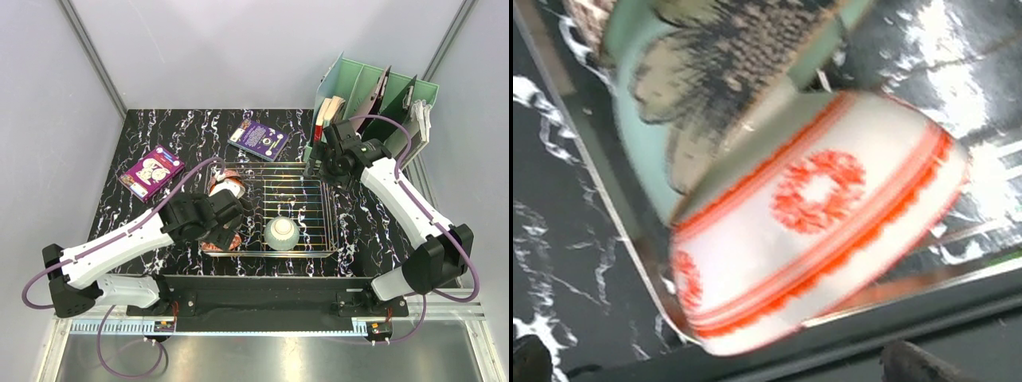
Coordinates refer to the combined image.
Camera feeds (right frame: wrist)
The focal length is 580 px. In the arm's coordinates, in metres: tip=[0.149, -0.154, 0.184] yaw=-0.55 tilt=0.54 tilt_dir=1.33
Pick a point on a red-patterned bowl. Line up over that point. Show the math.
Red-patterned bowl: pixel (821, 232)
Where the gripper would land: (733, 312)
Offset right in the picture ~ 0.023 m
Offset up in the picture ~ 0.027 m
Picture right, in the arm's axes = (cos(yaw), sin(yaw)) = (cos(-0.55), sin(-0.55)) = (0.853, -0.523)
Picture up, in the arm's axes = (-sin(yaw), cos(yaw)) = (0.523, 0.853)
Move = offset right * picture right + offset up * picture up = 0.023 * (0.853, -0.523) + 0.027 * (0.523, 0.853) = (0.034, 0.011) m
Goal = tip + move = (0.149, -0.154) + (0.034, 0.011) = (0.183, -0.143) m
Length of the move = sqrt(0.034**2 + 0.011**2) = 0.036 m
Lined up before moving (within 0.02 m)? 0.036 >= 0.02, so no
